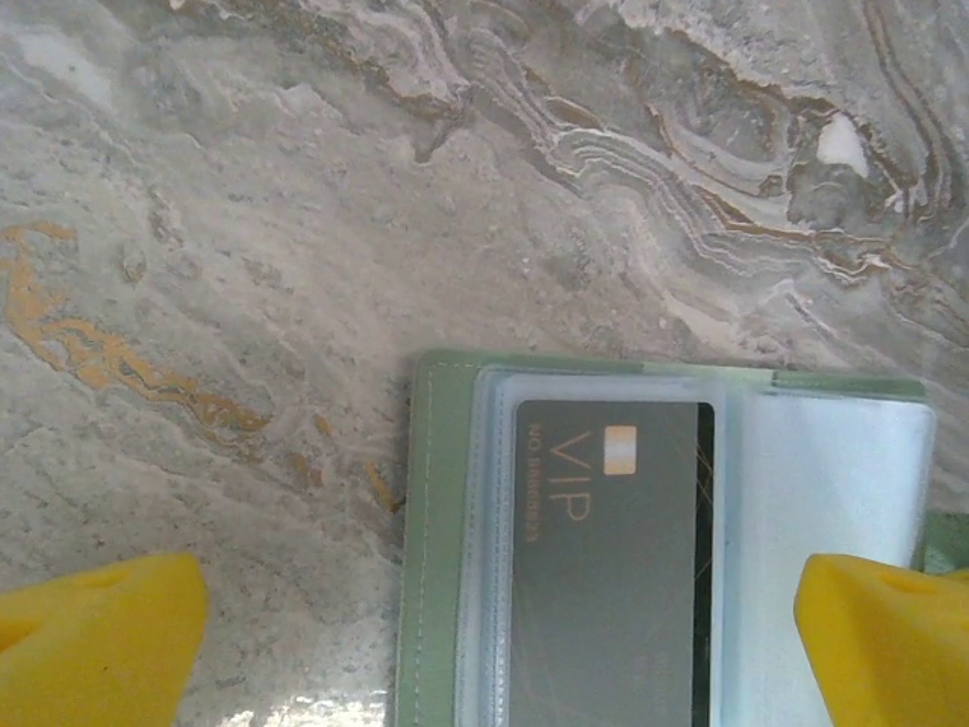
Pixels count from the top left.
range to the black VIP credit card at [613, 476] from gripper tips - 5.5 centimeters
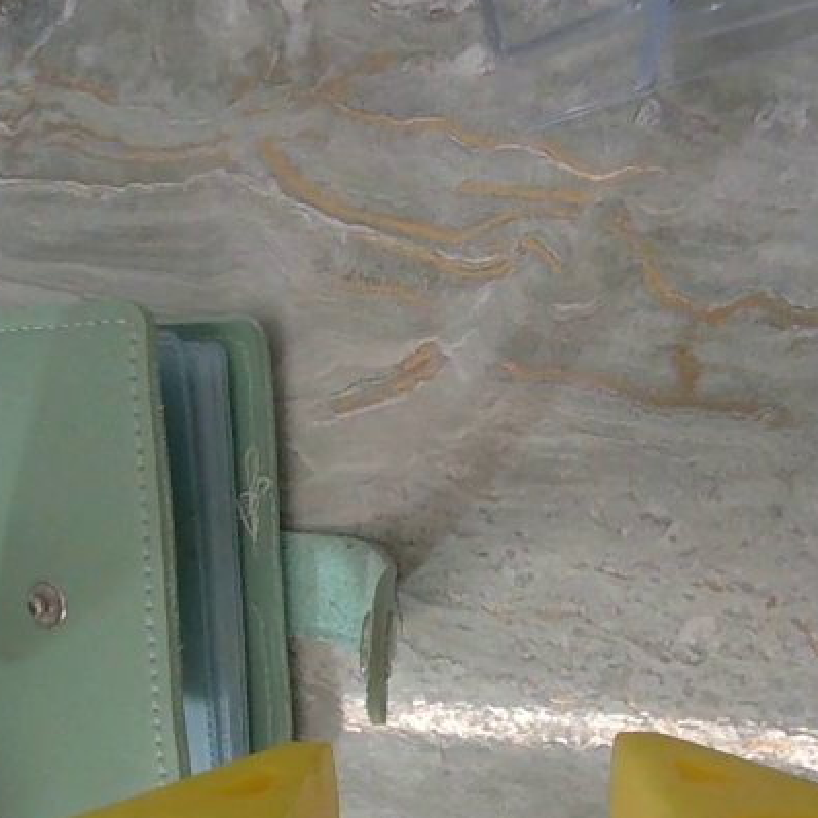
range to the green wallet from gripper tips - 7.7 centimeters
